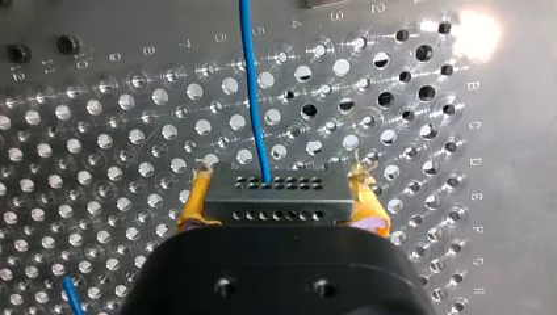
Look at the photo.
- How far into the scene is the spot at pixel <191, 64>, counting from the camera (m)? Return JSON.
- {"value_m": 0.213}
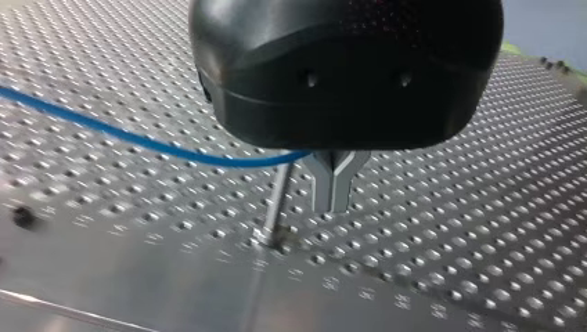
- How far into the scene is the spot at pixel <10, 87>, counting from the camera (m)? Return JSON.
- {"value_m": 0.332}
